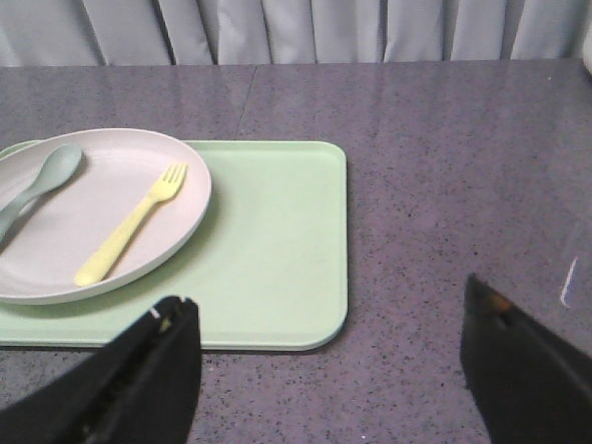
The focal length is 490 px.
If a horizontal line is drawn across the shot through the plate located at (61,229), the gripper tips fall below it.
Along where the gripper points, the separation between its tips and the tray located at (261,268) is 26.2 cm.
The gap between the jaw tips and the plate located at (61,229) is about 40.6 cm.
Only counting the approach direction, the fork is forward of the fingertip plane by 25.8 cm.
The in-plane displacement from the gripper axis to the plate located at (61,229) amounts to 23.6 cm to the left and 11.8 cm down.
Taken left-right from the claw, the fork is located 18.7 cm to the left.
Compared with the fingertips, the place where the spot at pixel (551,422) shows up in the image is lower.
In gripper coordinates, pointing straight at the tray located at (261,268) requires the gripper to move down.
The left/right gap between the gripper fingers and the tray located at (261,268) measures 5.1 cm to the left.
